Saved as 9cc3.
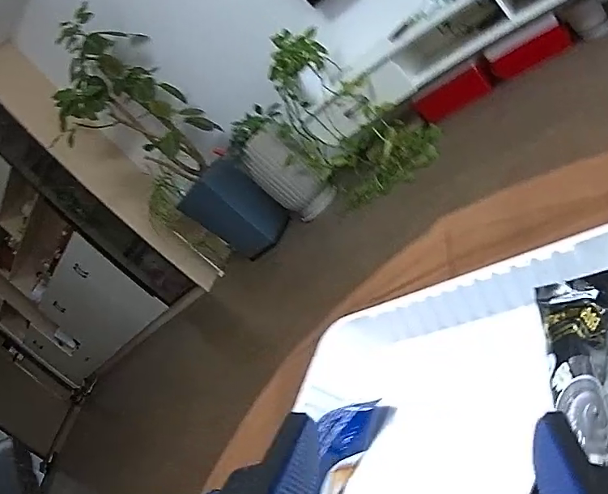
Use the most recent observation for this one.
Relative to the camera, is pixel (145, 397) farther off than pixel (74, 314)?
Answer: No.
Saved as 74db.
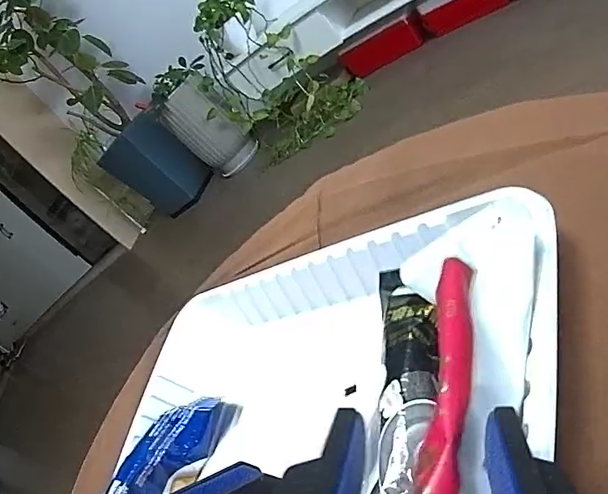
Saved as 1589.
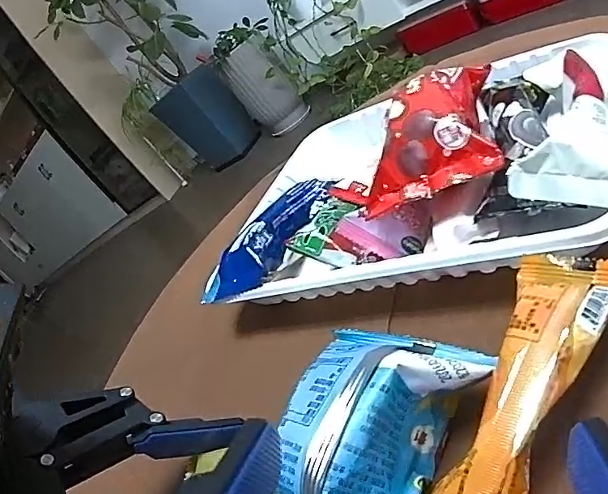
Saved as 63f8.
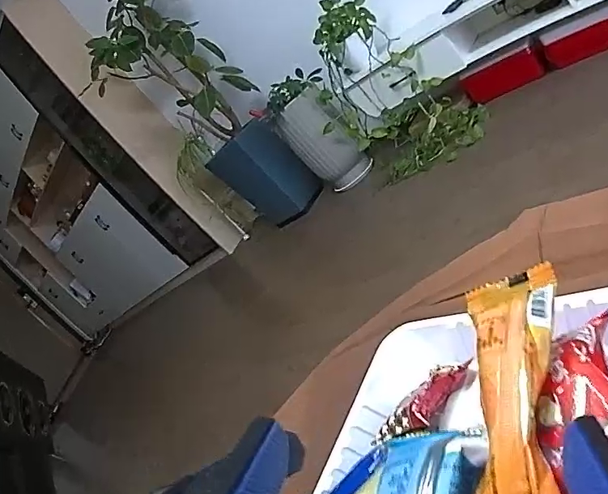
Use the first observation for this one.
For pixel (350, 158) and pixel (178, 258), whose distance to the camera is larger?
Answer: Pixel (178, 258).
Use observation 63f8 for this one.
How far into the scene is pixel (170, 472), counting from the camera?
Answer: Looks like 1.79 m.
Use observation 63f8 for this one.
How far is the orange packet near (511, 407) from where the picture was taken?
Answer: 0.16 m from the camera.
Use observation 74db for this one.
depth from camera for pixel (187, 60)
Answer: Somewhere near 2.36 m.
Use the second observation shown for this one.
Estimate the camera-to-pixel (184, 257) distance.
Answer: Maybe 2.25 m.
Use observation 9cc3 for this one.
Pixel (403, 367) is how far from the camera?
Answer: It's 0.40 m away.
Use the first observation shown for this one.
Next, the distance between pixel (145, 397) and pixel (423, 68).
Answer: About 2.46 m, straight-line.
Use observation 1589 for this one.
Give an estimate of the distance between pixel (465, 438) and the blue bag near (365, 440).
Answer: Just about 0.04 m.
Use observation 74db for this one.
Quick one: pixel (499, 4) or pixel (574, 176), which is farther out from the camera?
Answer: Pixel (499, 4) is the more distant one.
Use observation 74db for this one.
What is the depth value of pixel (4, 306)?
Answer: About 4.01 m from the camera.
